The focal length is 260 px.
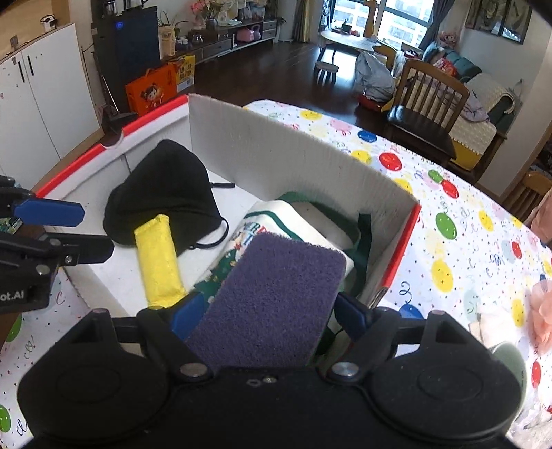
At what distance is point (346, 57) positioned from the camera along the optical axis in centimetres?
302.2

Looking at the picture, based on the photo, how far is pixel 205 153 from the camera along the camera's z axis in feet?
1.046

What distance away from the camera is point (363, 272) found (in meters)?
0.238

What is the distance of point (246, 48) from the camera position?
2.968m

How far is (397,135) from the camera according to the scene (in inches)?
46.63

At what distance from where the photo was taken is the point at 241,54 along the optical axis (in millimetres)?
2815

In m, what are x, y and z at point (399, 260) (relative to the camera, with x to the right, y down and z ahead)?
(0.084, 0.016, 0.154)

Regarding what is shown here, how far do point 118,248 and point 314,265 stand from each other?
0.224m

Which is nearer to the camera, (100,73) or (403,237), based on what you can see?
(403,237)

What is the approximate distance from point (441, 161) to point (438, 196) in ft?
3.433

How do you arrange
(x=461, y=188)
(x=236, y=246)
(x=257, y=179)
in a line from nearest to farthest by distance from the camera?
(x=236, y=246)
(x=257, y=179)
(x=461, y=188)

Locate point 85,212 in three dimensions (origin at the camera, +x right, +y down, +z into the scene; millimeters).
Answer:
(-196, -25, 222)

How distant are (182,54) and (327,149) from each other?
96.02 inches

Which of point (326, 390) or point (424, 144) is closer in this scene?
point (326, 390)

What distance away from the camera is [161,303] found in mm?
214

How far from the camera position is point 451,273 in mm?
277

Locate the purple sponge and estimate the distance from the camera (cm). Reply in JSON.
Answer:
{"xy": [273, 297], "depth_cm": 13.5}

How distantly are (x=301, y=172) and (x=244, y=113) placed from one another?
0.085 m
